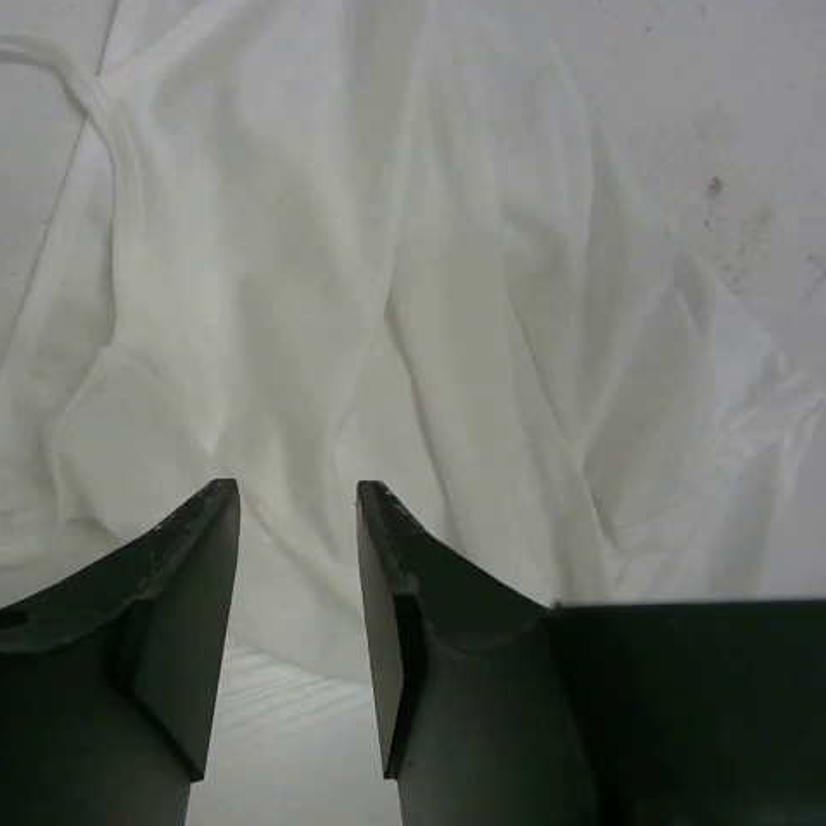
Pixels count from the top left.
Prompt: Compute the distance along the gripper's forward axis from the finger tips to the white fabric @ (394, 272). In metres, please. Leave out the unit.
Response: 0.118

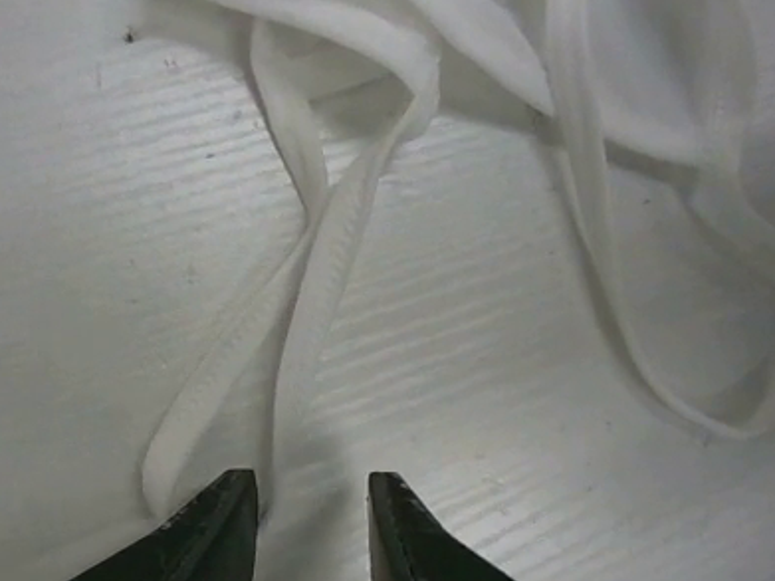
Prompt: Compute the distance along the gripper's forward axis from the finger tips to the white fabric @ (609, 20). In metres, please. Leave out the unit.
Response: 0.096

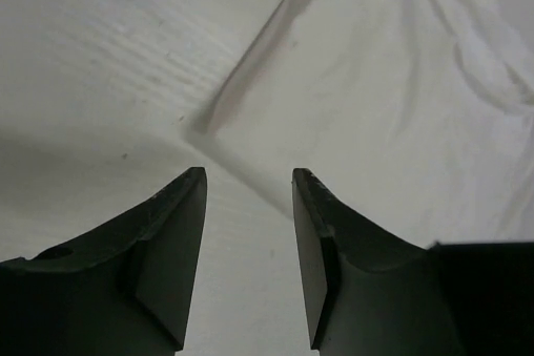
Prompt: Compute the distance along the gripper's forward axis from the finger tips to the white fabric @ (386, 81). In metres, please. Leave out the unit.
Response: 0.103

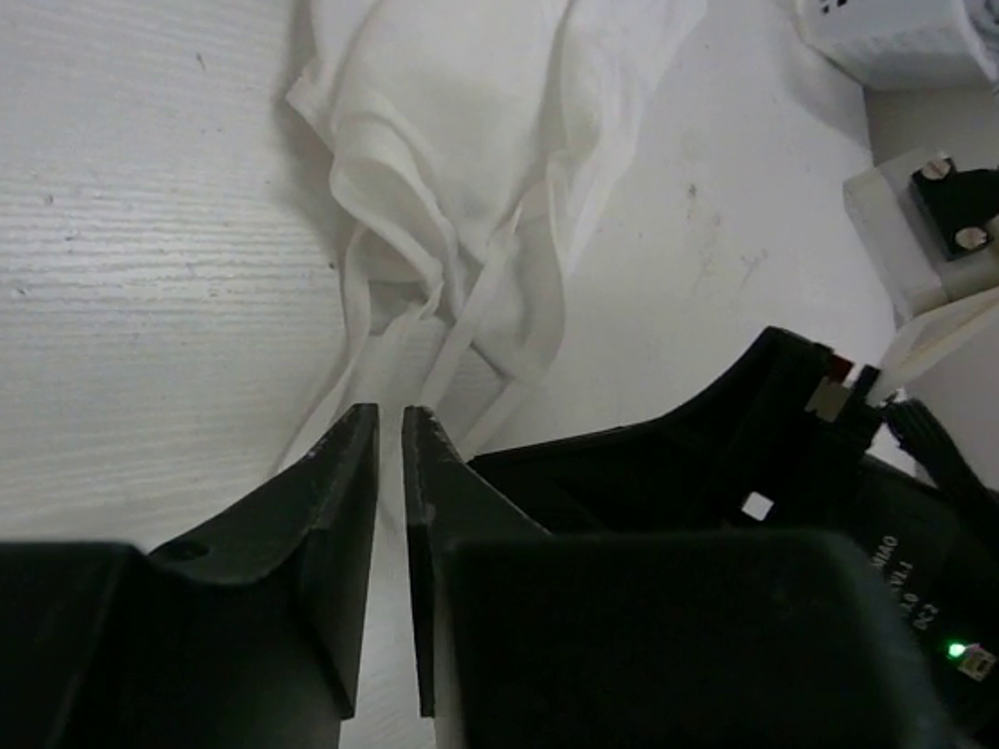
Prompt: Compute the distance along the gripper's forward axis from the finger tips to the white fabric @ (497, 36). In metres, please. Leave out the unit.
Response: 0.212

